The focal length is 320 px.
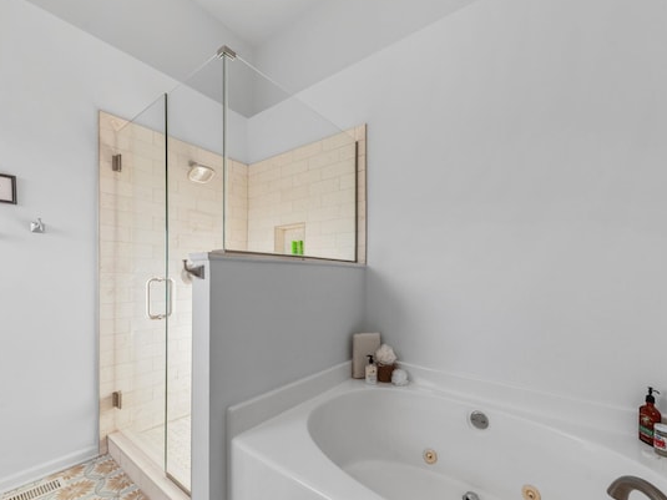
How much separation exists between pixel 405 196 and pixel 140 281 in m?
1.64

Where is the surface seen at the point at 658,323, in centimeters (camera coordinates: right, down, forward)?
(124, 28, 117)

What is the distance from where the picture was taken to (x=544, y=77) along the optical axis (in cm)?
144

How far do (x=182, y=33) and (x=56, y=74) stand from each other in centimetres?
104

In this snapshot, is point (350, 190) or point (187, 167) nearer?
point (187, 167)

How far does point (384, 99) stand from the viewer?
1.99 m

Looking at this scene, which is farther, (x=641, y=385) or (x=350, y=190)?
(x=350, y=190)

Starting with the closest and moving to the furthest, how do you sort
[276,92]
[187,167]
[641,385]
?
[641,385] → [187,167] → [276,92]

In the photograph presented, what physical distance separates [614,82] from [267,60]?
2665 mm

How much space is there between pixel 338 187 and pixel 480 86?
97cm

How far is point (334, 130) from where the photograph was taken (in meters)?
2.12

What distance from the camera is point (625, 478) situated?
2.47 ft

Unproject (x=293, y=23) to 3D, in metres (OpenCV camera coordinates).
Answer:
(-0.34, -1.97, 2.73)

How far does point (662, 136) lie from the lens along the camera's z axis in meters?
1.17

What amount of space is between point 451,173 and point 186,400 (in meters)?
1.68

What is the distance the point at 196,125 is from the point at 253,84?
39 cm

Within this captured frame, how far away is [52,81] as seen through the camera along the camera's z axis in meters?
1.81

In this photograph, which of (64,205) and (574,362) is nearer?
(574,362)

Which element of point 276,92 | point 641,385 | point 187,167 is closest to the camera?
point 641,385

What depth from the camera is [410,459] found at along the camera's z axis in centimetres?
162

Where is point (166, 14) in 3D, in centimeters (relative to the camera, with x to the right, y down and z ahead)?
(-125, -177, 239)

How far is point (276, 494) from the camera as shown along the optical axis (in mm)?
1047

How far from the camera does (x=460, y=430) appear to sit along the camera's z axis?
152 cm
